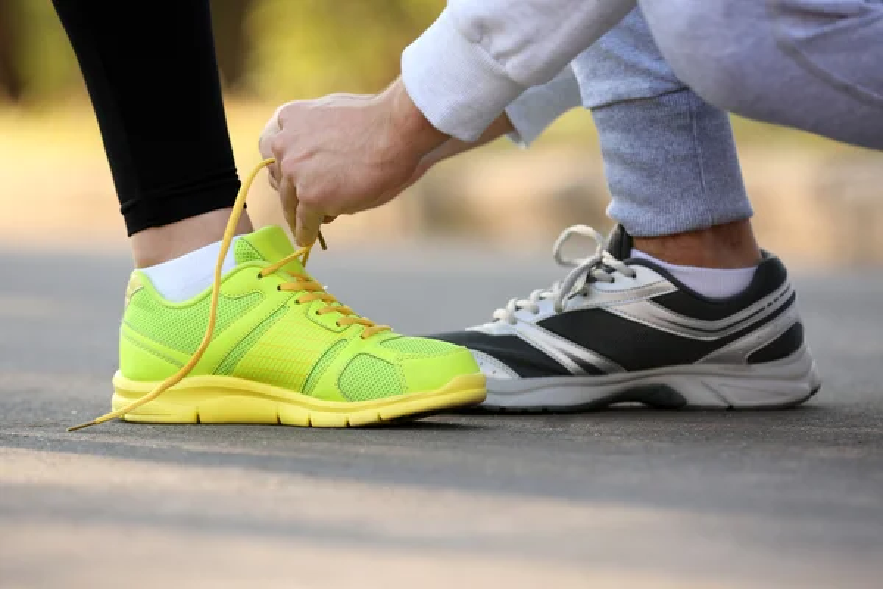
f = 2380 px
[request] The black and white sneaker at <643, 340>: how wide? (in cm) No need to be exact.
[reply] approx. 12 cm
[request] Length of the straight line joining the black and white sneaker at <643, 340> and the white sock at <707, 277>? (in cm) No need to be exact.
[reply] approx. 7 cm
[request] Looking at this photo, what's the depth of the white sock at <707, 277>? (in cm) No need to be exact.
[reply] approx. 178 cm
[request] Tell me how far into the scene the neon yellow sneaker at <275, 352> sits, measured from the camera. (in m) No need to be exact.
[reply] approx. 1.65 m
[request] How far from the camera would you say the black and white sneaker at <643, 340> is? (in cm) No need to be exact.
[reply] approx. 177 cm
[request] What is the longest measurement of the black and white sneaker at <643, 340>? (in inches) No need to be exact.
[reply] approx. 11 in
